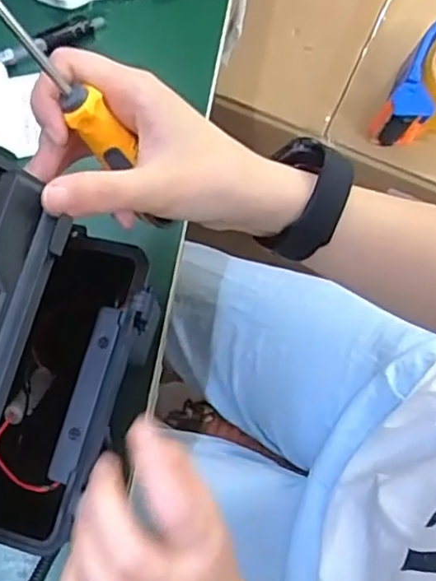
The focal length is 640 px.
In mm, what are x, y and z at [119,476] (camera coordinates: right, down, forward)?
(-44, 83, 270)

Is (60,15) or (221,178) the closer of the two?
(221,178)

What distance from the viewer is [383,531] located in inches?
18.70

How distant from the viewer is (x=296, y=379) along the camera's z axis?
2.065 feet

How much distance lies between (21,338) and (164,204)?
0.095 meters

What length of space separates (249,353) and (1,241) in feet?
1.282

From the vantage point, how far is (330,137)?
2.396ft

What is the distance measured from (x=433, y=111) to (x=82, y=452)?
0.515 metres

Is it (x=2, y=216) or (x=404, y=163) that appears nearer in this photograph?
(x=2, y=216)

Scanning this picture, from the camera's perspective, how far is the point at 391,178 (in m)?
0.728

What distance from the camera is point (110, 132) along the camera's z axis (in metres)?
0.323

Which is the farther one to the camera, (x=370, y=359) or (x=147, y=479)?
(x=370, y=359)

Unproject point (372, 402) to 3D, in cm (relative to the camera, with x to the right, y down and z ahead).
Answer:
(13.3, 10.2, 57.0)

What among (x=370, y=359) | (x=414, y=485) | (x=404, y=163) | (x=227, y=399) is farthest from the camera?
(x=404, y=163)

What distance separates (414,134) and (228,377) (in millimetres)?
321

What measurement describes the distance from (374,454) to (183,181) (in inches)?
12.50

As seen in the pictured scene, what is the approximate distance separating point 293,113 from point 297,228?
1.320 ft

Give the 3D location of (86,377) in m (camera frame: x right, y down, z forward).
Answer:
(-0.072, 0.048, 0.338)

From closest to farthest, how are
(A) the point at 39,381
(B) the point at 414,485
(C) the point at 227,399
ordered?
(A) the point at 39,381 → (B) the point at 414,485 → (C) the point at 227,399

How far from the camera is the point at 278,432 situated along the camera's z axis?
2.098 feet

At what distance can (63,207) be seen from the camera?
28.9 cm

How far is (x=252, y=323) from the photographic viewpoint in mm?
636

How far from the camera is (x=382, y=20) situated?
0.784 m
